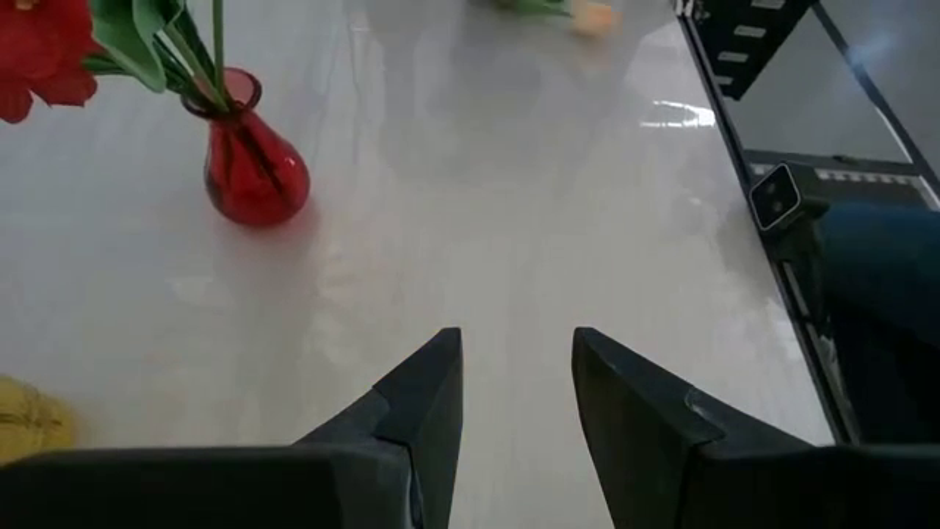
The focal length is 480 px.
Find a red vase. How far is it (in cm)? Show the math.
Pixel: (253, 175)
Edges: (204, 174), (276, 134)
Apparent size = sqrt((276 - 204)^2 + (174 - 134)^2) = 82 px
Physical size ≈ 5.4 cm
Depth = focal length * physical size / apparent size = 480 * 5.4 / 82 = 31.6 cm
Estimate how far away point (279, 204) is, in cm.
33.4
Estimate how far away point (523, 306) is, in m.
0.344
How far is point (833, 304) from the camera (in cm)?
36.7
